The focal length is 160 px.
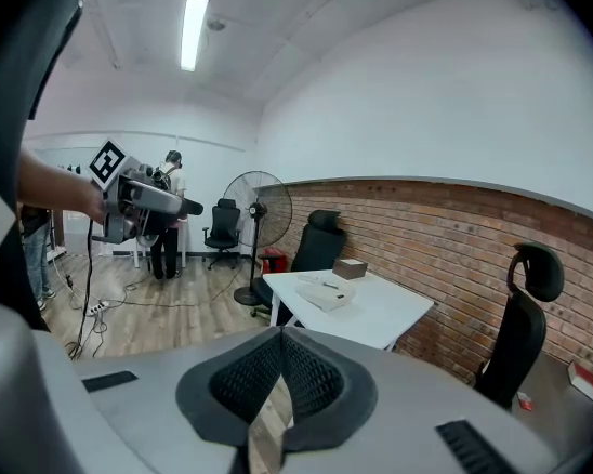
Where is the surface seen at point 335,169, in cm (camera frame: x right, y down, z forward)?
(35.1, -59.6, 139.5)

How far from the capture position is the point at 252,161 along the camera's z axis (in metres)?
3.15

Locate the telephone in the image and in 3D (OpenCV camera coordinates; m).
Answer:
[324, 290], at (0.115, 0.218, 0.650)

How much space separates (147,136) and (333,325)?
11.959ft

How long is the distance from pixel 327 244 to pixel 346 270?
0.48 meters

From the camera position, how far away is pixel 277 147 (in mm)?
2341

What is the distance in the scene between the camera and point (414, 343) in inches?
33.45

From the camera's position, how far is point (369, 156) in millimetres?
1123

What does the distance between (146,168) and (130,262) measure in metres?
3.10

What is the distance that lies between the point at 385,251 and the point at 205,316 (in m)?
1.72

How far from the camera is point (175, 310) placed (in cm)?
132.2

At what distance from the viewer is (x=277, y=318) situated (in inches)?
30.16

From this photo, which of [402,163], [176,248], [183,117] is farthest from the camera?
[183,117]

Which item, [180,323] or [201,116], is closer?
[180,323]

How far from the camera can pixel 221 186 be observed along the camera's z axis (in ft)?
9.49

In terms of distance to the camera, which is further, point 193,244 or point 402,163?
point 193,244

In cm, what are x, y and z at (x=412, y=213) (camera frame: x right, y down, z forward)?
(77.5, -16.2, 98.7)

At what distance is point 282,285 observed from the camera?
2.501 ft
